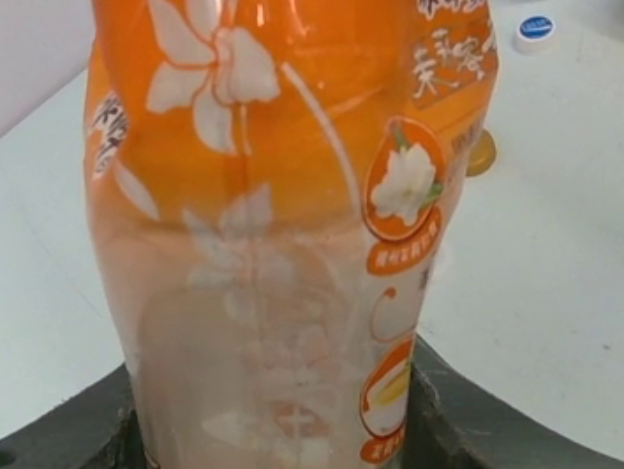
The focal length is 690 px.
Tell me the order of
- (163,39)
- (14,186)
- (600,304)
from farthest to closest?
(14,186) > (600,304) > (163,39)

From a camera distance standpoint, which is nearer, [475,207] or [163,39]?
[163,39]

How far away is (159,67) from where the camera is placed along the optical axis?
73 mm

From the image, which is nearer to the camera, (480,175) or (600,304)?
(600,304)

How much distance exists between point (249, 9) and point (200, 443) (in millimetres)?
55

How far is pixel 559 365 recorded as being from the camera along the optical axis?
41.7 centimetres

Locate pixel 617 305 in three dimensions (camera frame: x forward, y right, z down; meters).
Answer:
(0.425, 0.188, 0.044)

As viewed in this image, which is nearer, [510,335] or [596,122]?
[510,335]

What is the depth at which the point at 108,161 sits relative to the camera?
0.262 feet

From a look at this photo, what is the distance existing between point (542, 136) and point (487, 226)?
84 mm

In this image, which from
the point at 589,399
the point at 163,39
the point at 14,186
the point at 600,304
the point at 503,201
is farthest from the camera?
the point at 14,186

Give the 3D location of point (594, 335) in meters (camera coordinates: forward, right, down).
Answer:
(0.420, 0.172, 0.062)

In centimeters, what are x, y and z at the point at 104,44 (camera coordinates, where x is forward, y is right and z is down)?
(7.7, -2.3, -2.1)

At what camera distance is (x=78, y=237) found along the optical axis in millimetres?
598

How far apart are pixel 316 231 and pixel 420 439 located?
0.039m

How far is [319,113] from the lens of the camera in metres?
0.073

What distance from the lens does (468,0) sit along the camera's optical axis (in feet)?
0.270

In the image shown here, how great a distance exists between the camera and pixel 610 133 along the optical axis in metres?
0.490

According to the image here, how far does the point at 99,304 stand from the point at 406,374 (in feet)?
1.615

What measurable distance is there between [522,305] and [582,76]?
19.6 centimetres

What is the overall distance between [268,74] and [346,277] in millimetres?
25

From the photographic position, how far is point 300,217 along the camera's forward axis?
76 mm

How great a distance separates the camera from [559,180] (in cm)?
48.3
